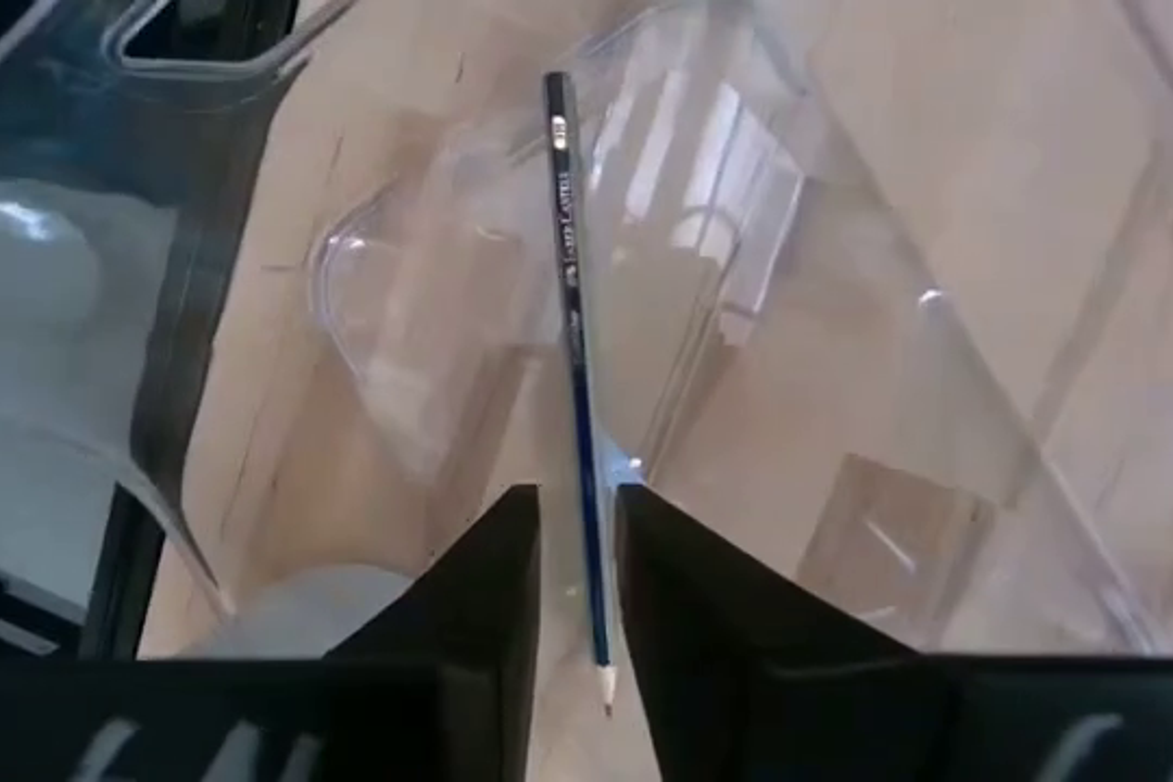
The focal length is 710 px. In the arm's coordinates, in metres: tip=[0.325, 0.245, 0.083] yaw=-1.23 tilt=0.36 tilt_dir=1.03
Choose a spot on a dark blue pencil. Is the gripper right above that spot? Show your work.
Dark blue pencil: pixel (563, 131)
Where the gripper would land: (629, 430)
Error right in the image: about -0.019 m
Error up in the image: about 0.082 m
Image right, in the arm's axes = (cos(yaw), sin(yaw)) = (cos(-1.23), sin(-1.23)) = (0.334, -0.942)
Image up, in the arm's axes = (-sin(yaw), cos(yaw)) = (0.942, 0.334)
Move = error right * image right + error up * image up = -0.019 * (0.334, -0.942) + 0.082 * (0.942, 0.334) = (0.071, 0.045) m
Target = tip + move = (0.325, 0.245) + (0.071, 0.045) = (0.396, 0.290) m
Distance to move = sqrt(0.071^2 + 0.045^2) = 0.084 m
Lined up (within 0.02 m)? 0.084 >= 0.02, so no
